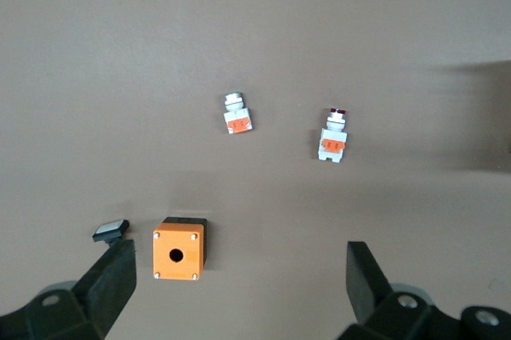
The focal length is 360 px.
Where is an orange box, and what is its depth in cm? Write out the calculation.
Location: (179, 238)
Endpoints: (177, 279), (180, 218)
Apparent span = √((180 − 177)² + (279 − 218)²) = 61 px
Actual span ≈ 9.2 cm
Depth = focal length × actual span ÷ apparent span = 360 × 9.2 ÷ 61 = 54.3 cm
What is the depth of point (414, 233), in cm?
59.6
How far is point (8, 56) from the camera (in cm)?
58.5
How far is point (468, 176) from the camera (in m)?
0.58
